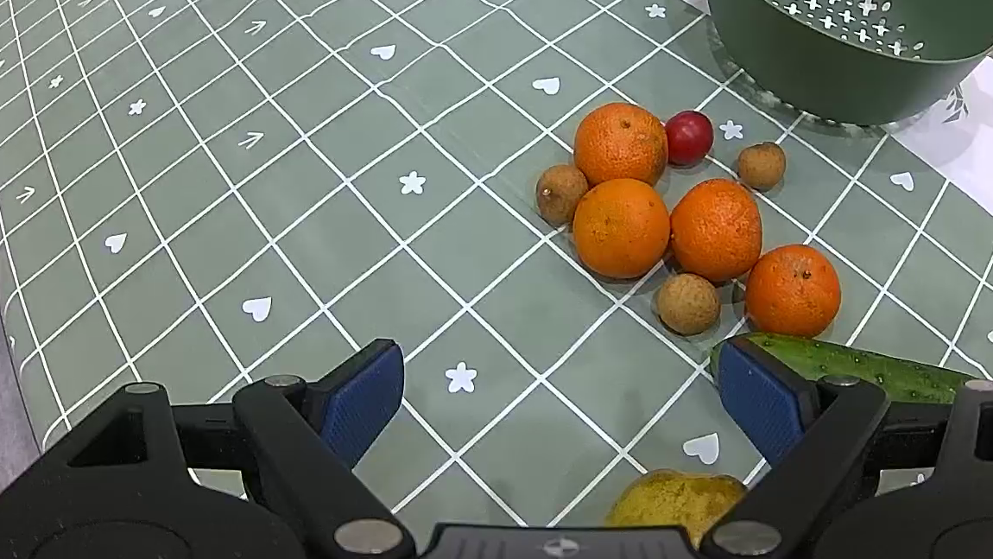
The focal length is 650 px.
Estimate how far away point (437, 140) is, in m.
0.340
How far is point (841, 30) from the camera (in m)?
0.407
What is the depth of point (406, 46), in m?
0.384
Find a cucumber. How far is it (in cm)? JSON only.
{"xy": [908, 381], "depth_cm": 23.1}
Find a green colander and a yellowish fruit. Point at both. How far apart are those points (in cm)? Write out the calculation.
Green colander: pixel (856, 10), depth ≈ 41.9 cm
Yellowish fruit: pixel (687, 303), depth ≈ 26.8 cm
Difference across the image ≈ 24.1 cm
Depth difference = 41.9 - 26.8 = 15.1 cm
Total distance = sqrt(difference across the image^2 + depth difference^2) = sqrt(24.1^2 + 15.1^2) = 28.4 cm
